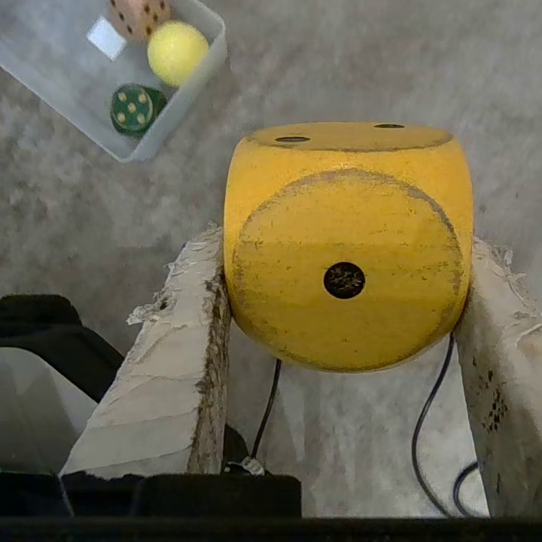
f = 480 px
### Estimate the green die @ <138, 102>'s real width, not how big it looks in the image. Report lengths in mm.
50 millimeters

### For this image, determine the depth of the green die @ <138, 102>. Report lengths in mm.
521 millimeters

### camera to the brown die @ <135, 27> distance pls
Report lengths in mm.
514 millimeters

